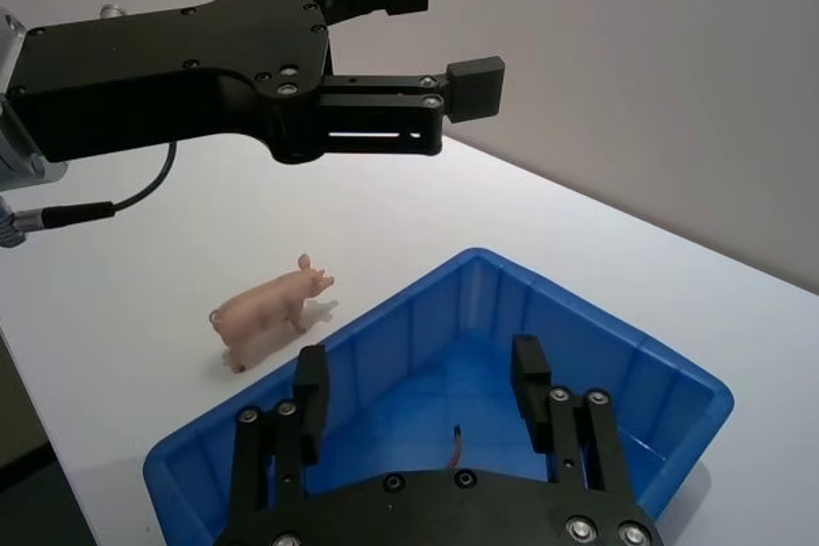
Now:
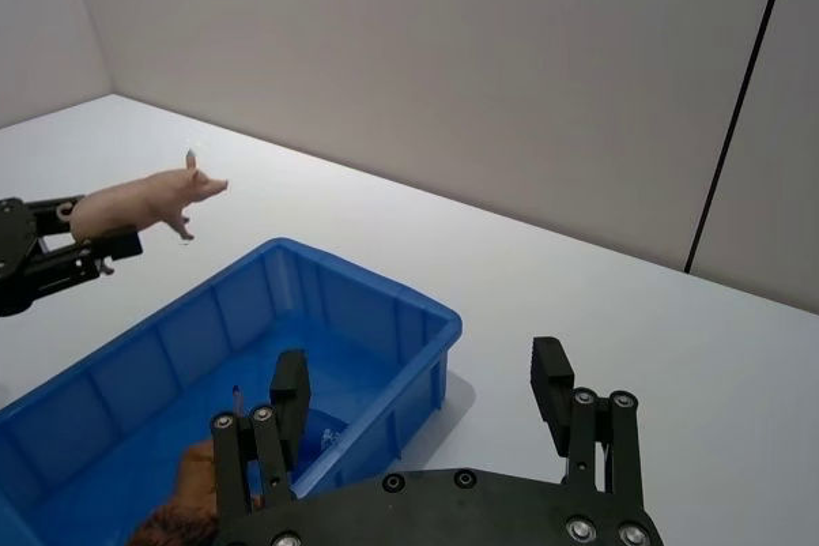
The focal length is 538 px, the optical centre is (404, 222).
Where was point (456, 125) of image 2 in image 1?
[666, 135]
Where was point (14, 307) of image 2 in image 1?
moved
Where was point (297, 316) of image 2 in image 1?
[480, 337]
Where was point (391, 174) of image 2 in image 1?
[564, 179]
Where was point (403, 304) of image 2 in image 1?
[645, 357]
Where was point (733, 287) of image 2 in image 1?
out of view
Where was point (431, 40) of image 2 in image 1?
[659, 32]
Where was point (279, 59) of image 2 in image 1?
[454, 35]
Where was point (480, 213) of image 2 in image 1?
[677, 239]
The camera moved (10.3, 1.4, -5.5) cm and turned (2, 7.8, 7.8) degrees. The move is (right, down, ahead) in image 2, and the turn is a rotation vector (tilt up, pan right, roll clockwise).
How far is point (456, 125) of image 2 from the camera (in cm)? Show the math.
In image 1: (666, 135)
Lens distortion: small
With the camera's turn undone = (666, 135) rotated by (-2, -7.8, -7.8) degrees = (568, 130)
Shift in x = 568 - 456 = 112 px
Pixels from centre = 568 - 404 = 164 px
Depth = (focal length * move right - pixels from centre * move ahead) / shift = (538 * 10.3 - 164 * (-5.5)) / 112 = (5541.4 - (-902)) / 112 = 6443.4 / 112 = 57.5 cm
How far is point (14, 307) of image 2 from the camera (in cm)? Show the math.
In image 1: it moved, so can't triangulate
Depth ≈ 28.5 cm
